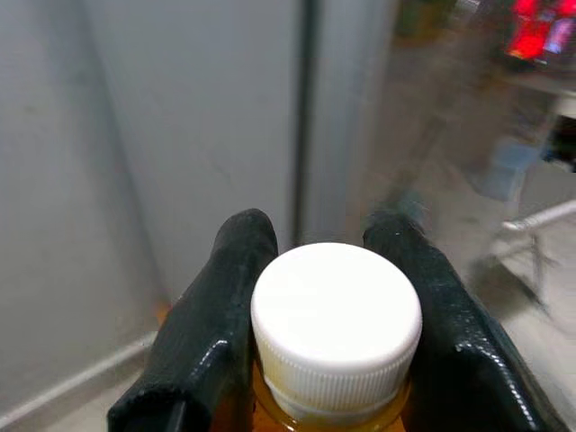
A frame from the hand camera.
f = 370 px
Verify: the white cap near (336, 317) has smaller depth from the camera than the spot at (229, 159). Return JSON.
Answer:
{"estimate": true}
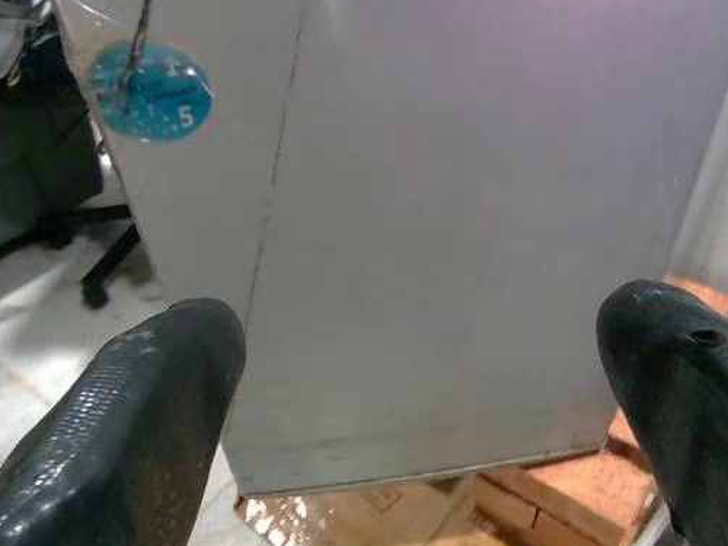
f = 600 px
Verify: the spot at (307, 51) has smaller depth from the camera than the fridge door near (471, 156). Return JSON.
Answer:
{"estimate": true}
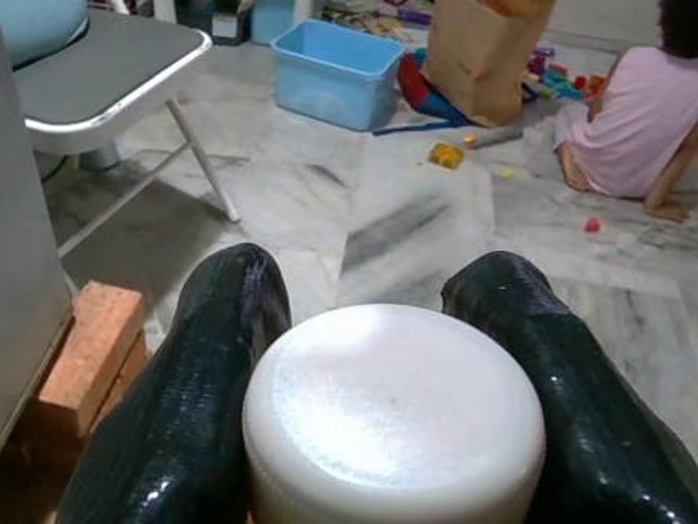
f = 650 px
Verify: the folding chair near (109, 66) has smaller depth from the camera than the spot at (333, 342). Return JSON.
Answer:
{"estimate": false}
